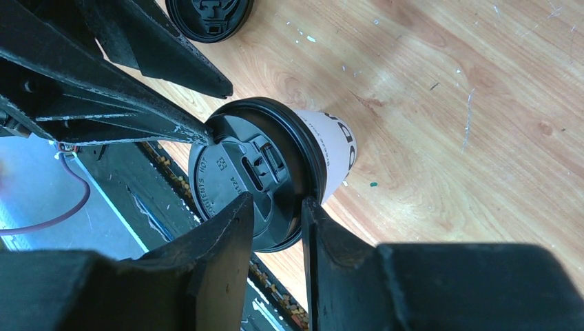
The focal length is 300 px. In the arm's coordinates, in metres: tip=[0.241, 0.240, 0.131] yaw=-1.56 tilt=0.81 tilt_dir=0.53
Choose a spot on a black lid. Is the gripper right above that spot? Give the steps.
Black lid: pixel (207, 20)
Going straight down, the gripper lands at: (277, 199)
Offset right in the image ~ -0.138 m
Offset up in the image ~ 0.126 m
Image right, in the arm's axes = (cos(yaw), sin(yaw)) = (cos(-1.56), sin(-1.56)) = (0.011, -1.000)
Image up, in the arm's axes = (-sin(yaw), cos(yaw)) = (1.000, 0.011)
Move = offset right * image right + offset up * image up = -0.138 * (0.011, -1.000) + 0.126 * (1.000, 0.011) = (0.124, 0.139) m
Target = tip + move = (0.241, 0.240) + (0.124, 0.139) = (0.365, 0.379) m
Distance to move = sqrt(0.124**2 + 0.139**2) = 0.186 m
Lined up (within 0.02 m)? 0.186 >= 0.02, so no
